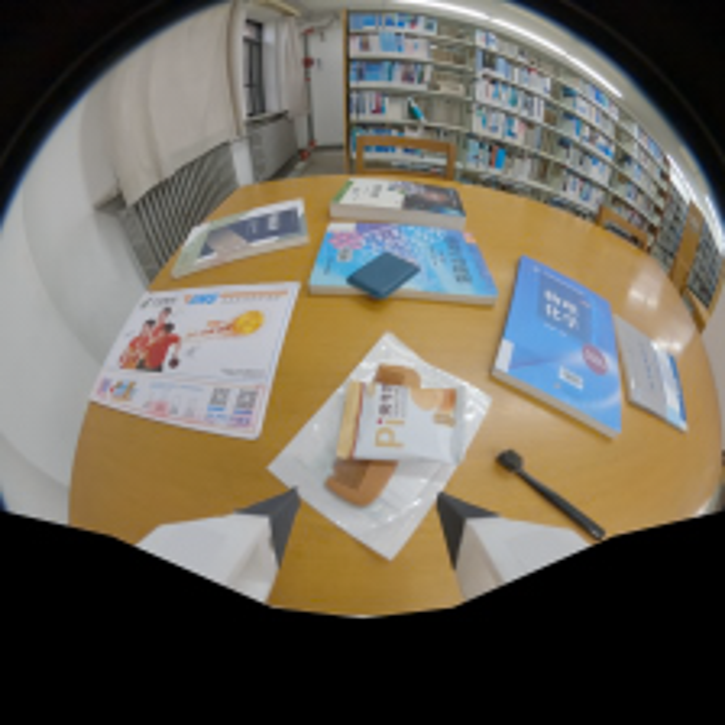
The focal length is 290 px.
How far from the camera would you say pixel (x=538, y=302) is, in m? 0.34m
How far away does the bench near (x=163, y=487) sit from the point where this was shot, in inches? 8in
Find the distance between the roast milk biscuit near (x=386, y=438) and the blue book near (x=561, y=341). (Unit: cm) 27cm
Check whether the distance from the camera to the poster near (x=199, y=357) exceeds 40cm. No
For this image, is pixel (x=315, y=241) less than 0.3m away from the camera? No
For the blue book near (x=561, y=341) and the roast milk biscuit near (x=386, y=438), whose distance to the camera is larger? The blue book
